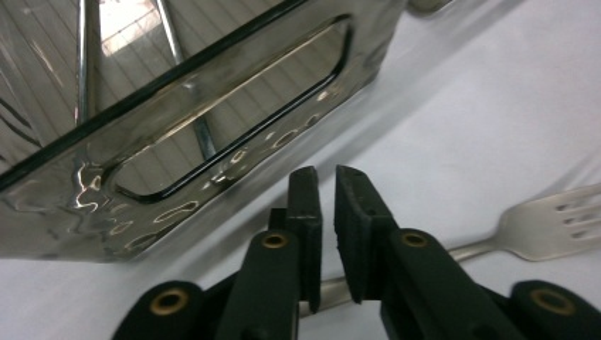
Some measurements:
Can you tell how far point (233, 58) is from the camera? About 7.0 cm.
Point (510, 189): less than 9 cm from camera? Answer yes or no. No.
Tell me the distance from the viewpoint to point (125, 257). About 11.8 cm.
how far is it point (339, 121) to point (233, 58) About 8.2 cm.
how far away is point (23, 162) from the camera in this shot About 5.9 cm.
